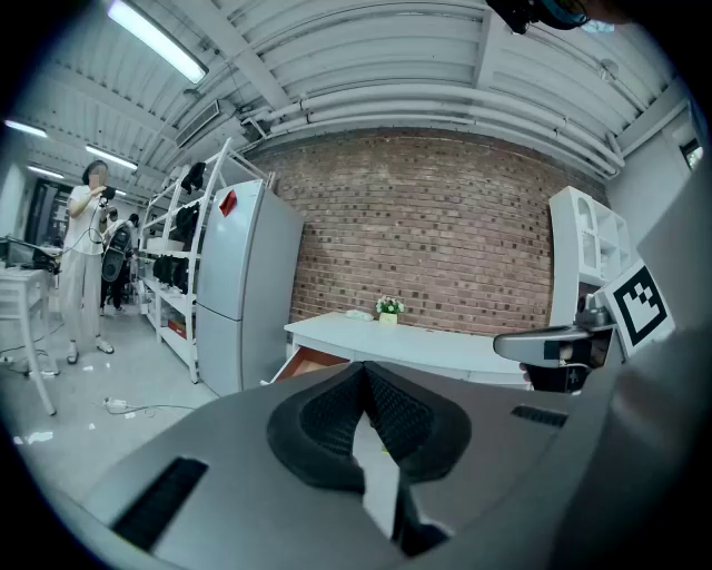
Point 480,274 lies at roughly 1.076 m from the camera.
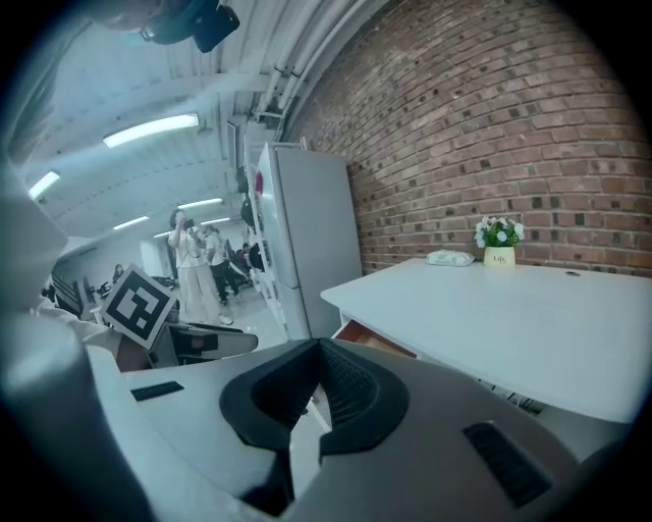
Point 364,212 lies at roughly 1.048 m from the camera.
